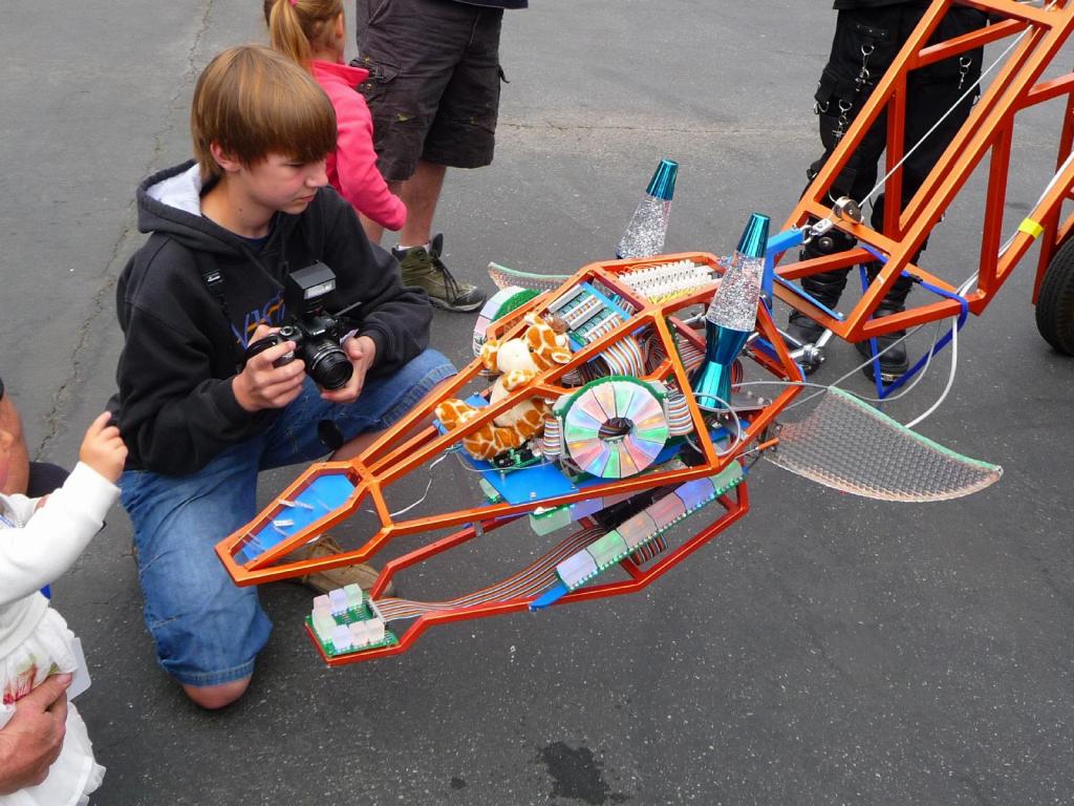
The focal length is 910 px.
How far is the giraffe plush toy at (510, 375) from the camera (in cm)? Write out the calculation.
Edges: (564, 322), (464, 449)
Physical size ≈ 28.0 cm
Size in the image = sqrt((564 - 464)^2 + (449 - 322)^2) = 162 px
Distance from the camera = focal length * physical size / size in the image = 910 * 28.0 / 162 = 157.3 cm
